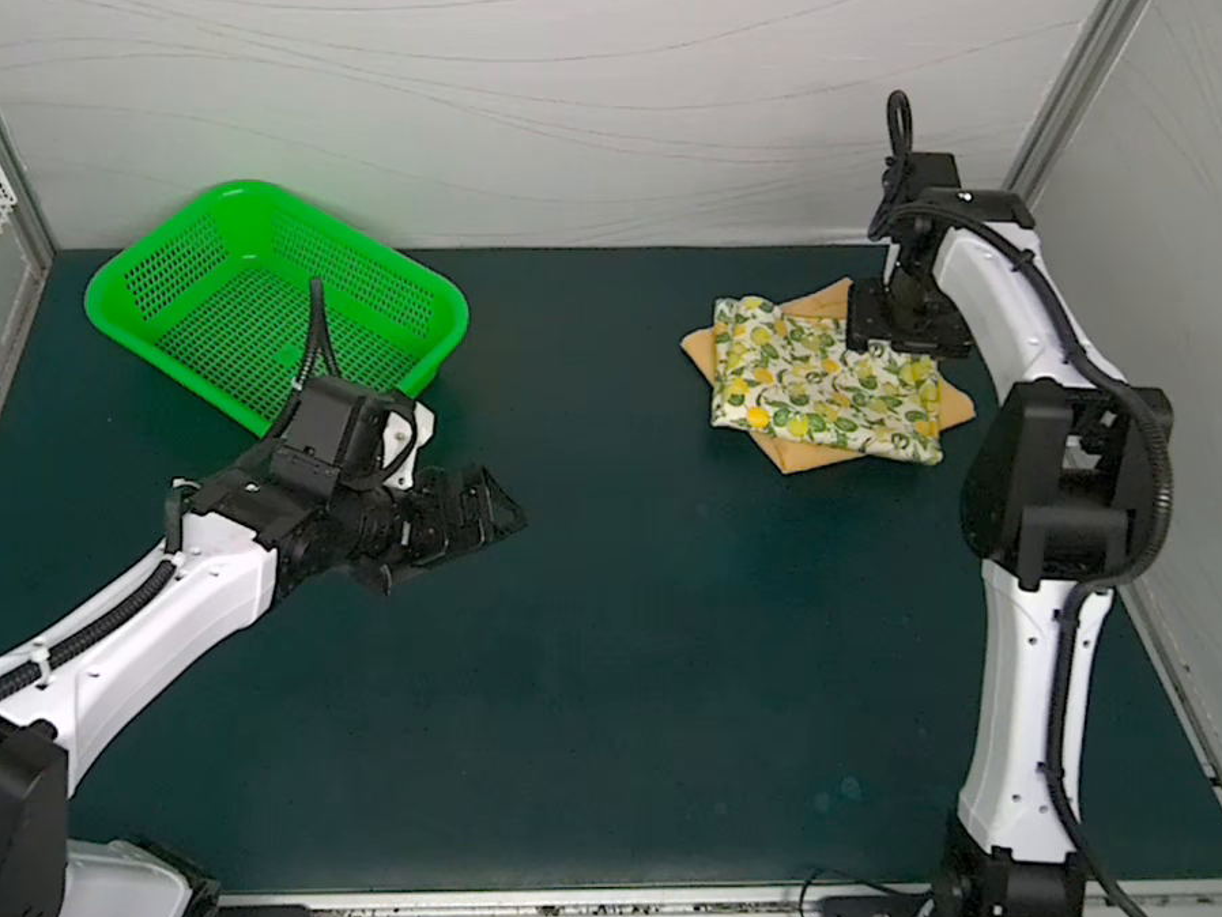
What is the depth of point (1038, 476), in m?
0.623
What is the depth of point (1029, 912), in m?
0.661
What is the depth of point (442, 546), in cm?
72.9
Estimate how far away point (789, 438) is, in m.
1.027
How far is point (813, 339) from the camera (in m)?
1.112
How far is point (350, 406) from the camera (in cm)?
66.5
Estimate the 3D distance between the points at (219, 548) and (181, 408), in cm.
45.0
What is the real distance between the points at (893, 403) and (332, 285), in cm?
64.0
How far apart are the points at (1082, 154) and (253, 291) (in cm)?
96.2
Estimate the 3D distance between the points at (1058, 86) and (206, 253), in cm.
98.4
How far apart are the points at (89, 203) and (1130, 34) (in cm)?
116.6
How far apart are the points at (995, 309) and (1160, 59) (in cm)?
49.4
